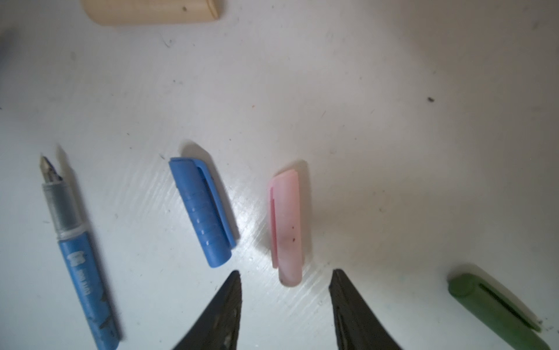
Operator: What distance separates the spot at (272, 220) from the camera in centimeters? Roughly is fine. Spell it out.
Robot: Eleven centimetres.
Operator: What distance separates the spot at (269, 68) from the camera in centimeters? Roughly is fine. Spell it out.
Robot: Nine centimetres.
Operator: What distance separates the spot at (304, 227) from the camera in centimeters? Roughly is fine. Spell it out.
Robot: Eleven centimetres.
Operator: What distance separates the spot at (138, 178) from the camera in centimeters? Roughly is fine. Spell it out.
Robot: Eleven centimetres.
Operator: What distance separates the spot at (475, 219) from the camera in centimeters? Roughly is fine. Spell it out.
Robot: Ten centimetres.
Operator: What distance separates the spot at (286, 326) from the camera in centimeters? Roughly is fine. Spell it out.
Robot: Twelve centimetres.
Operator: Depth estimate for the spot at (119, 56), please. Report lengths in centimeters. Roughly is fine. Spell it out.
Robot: Ten centimetres.
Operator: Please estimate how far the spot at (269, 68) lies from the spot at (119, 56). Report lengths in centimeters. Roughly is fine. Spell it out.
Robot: Seven centimetres.
